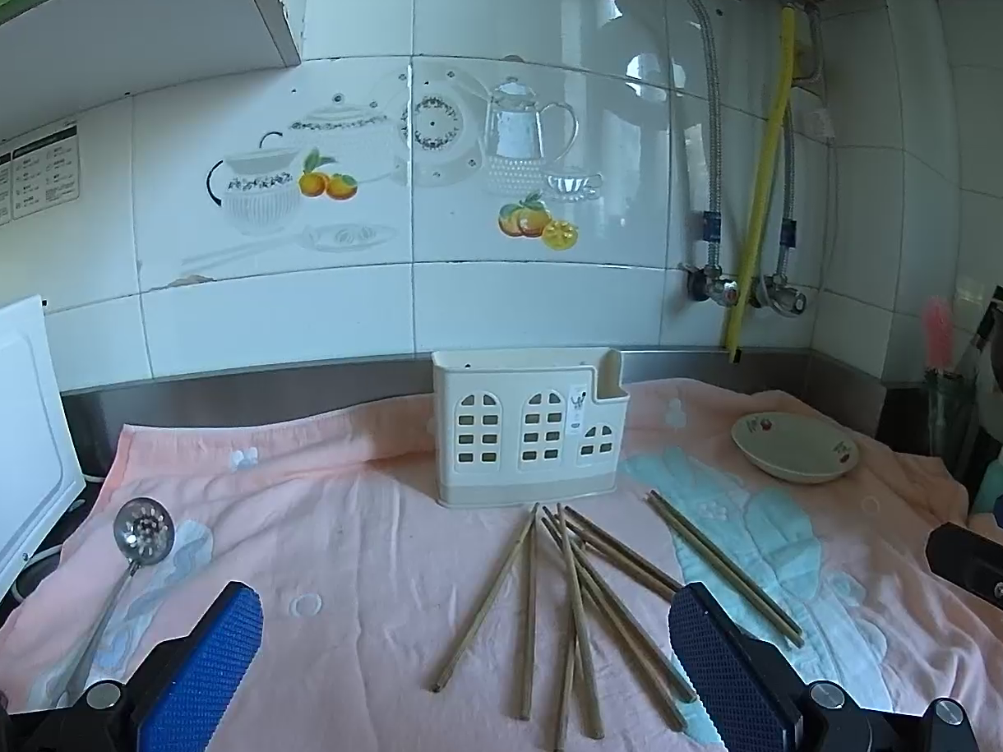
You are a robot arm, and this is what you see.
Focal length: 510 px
Would the gripper, opening to 40 cm, be too small for the white holder at x=531, y=423? -> Nope.
Is the dish at x=800, y=449 sitting left or right of the white holder at x=531, y=423 in the photo? -> Right.
